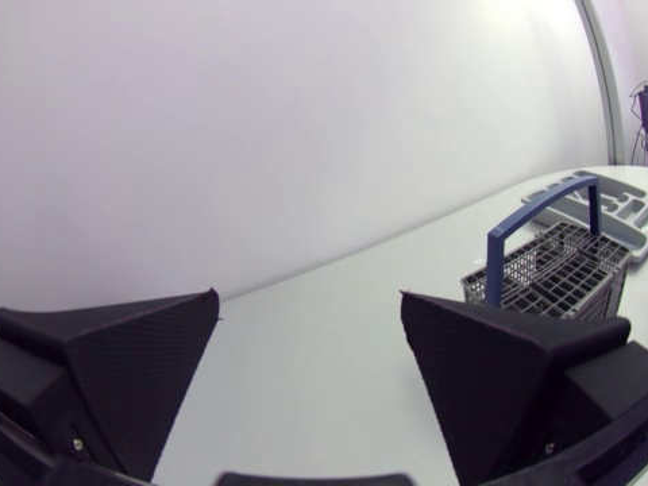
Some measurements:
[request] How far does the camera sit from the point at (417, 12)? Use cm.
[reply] about 63.8 cm
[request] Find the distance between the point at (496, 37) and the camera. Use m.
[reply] about 0.697 m
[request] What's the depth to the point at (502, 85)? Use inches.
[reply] about 29.8 in
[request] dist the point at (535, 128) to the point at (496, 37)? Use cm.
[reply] about 34.5 cm
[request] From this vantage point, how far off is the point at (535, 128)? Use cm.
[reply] about 82.8 cm
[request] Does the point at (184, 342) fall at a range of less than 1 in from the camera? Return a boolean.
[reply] false
